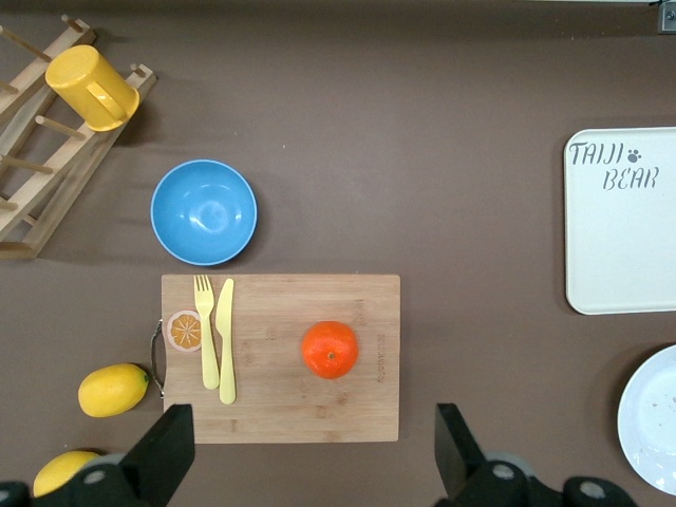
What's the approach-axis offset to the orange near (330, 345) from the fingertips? 34.6 cm forward.
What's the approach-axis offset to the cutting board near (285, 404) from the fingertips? 39.7 cm forward.
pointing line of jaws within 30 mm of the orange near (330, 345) No
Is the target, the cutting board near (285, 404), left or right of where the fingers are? Left for the cutting board near (285, 404).
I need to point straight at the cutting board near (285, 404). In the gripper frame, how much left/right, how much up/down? The gripper should go 6.9 cm left and 17.9 cm down.
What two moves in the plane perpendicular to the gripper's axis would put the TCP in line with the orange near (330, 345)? The sideways and vertical offset from the gripper's axis to the orange near (330, 345) is 0.5 cm left and 7.9 cm down.
